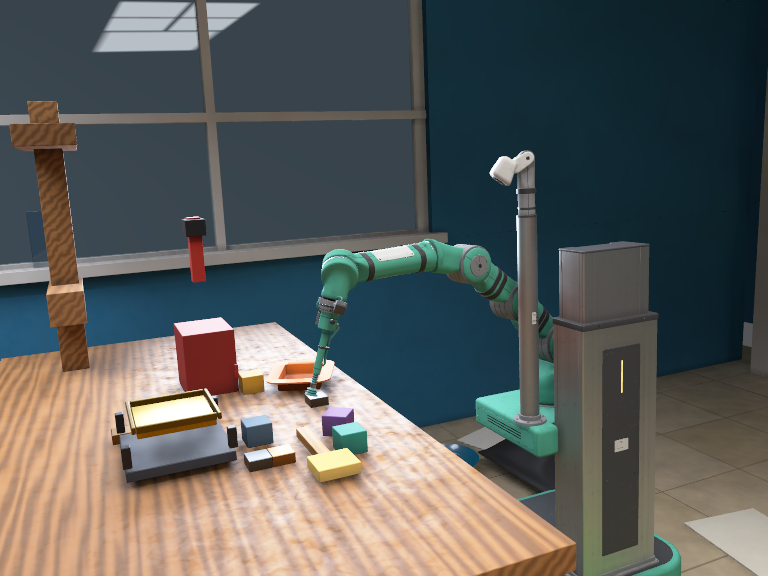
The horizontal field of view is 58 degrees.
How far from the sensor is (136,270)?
291.7 centimetres

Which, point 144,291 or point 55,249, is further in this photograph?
point 144,291

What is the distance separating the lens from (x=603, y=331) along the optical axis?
1.74m

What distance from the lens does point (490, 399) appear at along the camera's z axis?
82.16 inches

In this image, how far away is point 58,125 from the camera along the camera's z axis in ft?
6.18

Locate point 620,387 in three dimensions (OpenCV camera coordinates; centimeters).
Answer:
(61.2, 25.8, 178.8)

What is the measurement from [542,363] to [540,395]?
0.09 meters

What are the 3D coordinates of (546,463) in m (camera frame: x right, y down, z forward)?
(0.686, 0.741, 2.916)

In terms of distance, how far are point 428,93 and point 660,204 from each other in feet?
5.46

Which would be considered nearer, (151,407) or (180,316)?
(151,407)

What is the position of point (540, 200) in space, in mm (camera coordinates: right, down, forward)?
(852, -476, 3760)

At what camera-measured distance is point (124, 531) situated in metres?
1.21

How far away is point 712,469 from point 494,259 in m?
1.44

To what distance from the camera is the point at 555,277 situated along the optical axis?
3879mm

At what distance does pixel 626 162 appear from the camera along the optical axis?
396.2cm

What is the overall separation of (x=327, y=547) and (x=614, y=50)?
3.47m

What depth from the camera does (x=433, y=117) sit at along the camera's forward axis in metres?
3.43

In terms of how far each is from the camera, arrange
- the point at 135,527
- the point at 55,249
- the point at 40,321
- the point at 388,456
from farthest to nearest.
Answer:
the point at 40,321 → the point at 55,249 → the point at 388,456 → the point at 135,527

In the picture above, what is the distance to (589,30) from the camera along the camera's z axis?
3.72 metres

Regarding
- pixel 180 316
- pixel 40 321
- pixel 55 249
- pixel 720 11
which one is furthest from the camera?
pixel 720 11

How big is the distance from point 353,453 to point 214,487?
29.8cm

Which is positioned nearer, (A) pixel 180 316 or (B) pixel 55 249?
(B) pixel 55 249

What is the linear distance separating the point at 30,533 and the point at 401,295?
95.36 inches
